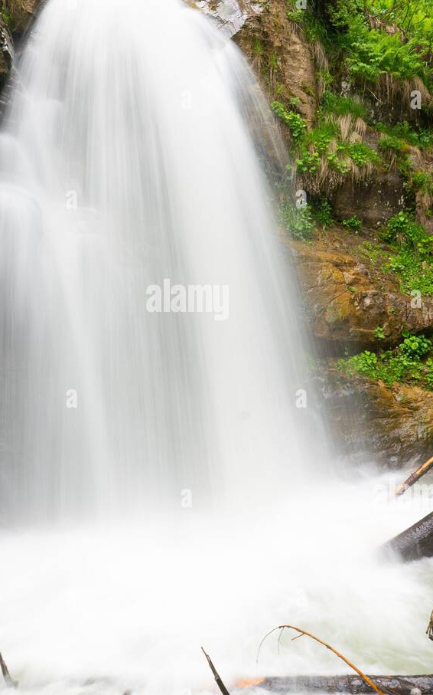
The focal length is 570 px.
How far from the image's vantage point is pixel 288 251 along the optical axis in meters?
7.76

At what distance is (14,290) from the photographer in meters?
6.46

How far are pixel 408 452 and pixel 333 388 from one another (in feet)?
3.98

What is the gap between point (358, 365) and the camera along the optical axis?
7577 mm

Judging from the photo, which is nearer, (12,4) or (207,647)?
(207,647)

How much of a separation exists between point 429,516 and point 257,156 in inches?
219

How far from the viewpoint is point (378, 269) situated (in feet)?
26.7

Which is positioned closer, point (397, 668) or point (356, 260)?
point (397, 668)

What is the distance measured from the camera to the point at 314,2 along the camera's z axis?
9.31m

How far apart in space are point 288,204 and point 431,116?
3.09 metres

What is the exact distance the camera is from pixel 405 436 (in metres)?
7.37

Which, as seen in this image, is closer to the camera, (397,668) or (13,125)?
(397,668)

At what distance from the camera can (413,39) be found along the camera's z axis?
363 inches

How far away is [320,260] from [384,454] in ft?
8.73

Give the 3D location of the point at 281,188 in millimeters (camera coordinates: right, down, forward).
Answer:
(931, -2311, 8260)

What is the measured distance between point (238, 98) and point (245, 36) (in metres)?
1.16

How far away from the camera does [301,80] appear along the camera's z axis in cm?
871

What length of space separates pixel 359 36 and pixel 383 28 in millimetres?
552

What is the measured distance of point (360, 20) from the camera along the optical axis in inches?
363

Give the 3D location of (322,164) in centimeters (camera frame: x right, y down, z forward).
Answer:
(153, -267, 828)

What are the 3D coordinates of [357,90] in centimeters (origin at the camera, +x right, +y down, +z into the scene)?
(224, -411, 909)
